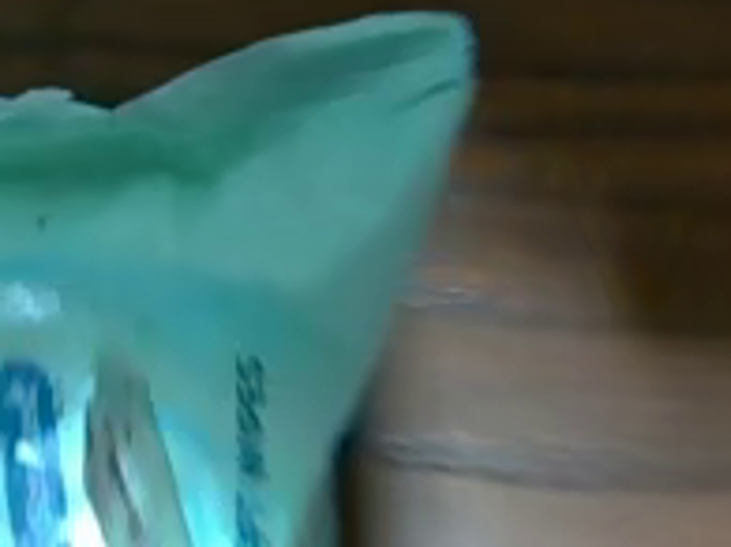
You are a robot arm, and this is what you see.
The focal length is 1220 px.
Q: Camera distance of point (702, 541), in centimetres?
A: 13.5 cm
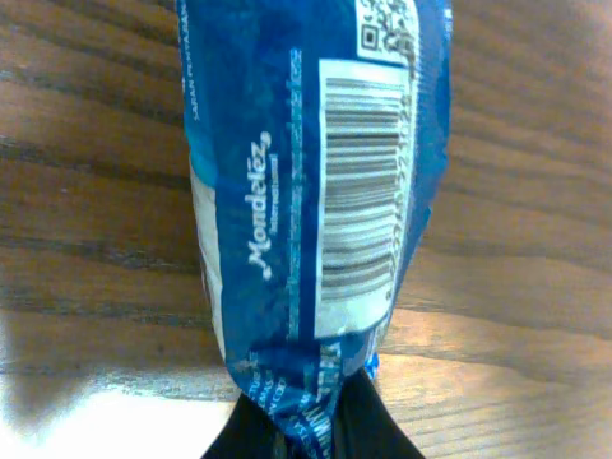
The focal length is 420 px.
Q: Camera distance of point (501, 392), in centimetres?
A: 14.6 cm
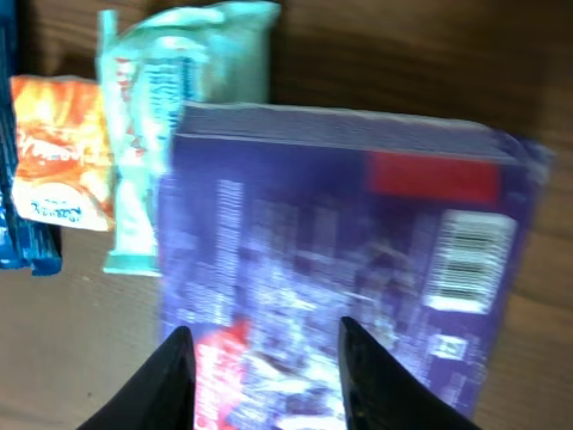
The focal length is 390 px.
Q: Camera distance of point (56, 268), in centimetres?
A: 22.9 cm
